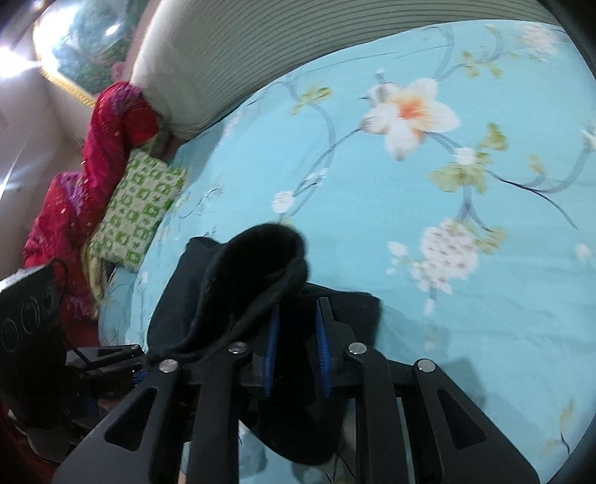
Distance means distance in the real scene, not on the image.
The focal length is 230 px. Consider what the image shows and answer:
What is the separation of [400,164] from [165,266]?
1.659 feet

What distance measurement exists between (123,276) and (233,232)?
1.807 ft

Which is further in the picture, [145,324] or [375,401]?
[145,324]

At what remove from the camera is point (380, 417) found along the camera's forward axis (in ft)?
0.15

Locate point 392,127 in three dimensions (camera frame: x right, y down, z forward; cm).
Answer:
(10.7, -12.9, 21.0)

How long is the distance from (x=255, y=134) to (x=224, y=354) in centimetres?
39.0

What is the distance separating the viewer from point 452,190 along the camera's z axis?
15.3 cm

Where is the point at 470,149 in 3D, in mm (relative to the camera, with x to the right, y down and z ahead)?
(157, -86, 146)

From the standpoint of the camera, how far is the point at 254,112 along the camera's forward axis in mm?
397

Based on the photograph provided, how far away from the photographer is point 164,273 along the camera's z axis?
466mm

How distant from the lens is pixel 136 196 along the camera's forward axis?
0.58 metres

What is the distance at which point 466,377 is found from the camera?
0.314 feet

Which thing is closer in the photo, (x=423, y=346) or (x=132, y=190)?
(x=423, y=346)

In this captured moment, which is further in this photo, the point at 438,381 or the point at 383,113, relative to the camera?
the point at 383,113

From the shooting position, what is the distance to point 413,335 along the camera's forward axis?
136 millimetres

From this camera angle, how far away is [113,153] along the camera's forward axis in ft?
1.70

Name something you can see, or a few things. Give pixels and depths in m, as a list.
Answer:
- green patterned pillow (137, 208): 0.577 m

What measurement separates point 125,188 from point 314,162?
654mm
